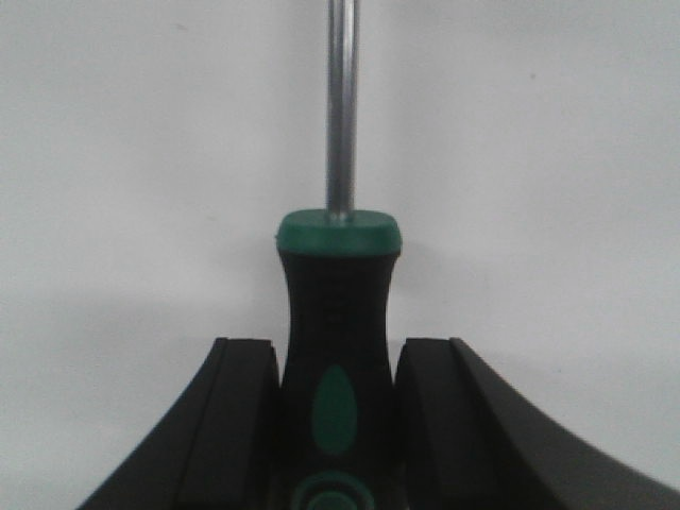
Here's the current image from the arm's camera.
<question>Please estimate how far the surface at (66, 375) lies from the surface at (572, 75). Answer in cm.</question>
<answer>18.3 centimeters</answer>
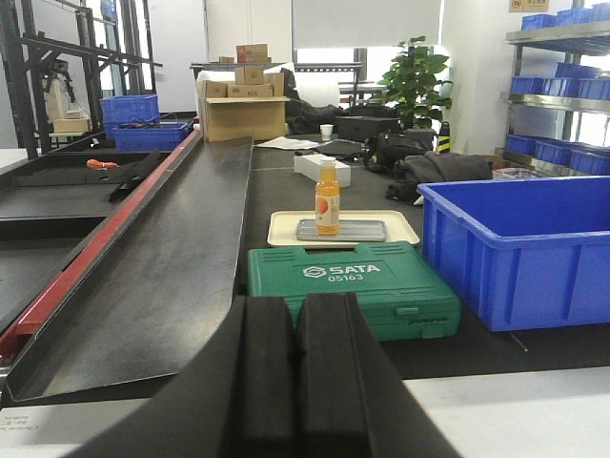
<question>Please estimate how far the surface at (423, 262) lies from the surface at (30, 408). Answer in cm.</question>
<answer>68.3 centimeters</answer>
